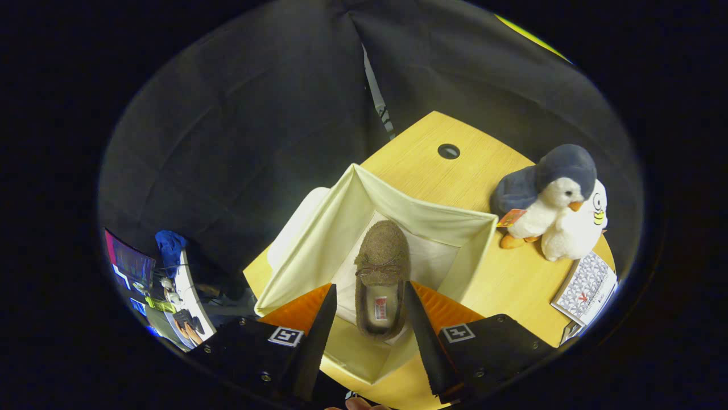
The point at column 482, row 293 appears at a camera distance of 27 cm.
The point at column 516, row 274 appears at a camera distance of 26 cm.
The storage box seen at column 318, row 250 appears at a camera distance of 25 cm.
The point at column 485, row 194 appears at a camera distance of 35 cm.
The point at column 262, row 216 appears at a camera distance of 77 cm.
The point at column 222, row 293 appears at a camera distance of 84 cm.
